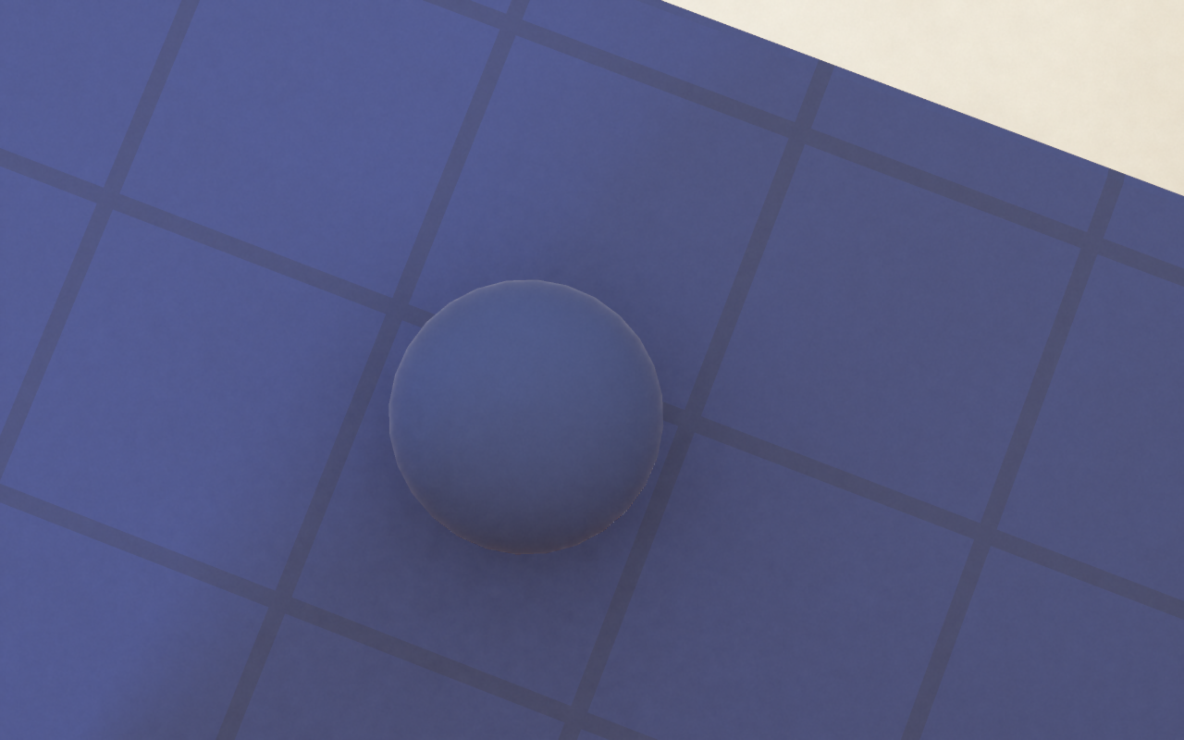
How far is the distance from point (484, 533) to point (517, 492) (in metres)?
0.011

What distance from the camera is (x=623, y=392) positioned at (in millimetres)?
349

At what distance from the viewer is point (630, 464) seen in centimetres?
35.1

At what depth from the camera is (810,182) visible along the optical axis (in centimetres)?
38.7

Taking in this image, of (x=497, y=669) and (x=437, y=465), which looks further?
(x=497, y=669)

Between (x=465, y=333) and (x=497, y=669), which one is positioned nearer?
(x=465, y=333)

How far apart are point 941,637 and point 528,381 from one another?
81 millimetres

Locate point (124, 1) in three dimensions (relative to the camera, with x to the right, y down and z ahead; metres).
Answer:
(-0.073, -0.058, 0.391)

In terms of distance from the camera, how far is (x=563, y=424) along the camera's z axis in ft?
1.127

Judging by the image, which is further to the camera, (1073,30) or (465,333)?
(1073,30)

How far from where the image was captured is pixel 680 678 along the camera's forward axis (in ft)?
1.239

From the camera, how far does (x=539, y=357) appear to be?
0.345 meters

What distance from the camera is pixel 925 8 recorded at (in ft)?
3.350

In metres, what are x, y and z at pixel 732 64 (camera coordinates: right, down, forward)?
(0.022, -0.048, 0.389)

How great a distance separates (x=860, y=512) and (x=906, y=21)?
666 mm

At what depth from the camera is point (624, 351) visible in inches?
13.87
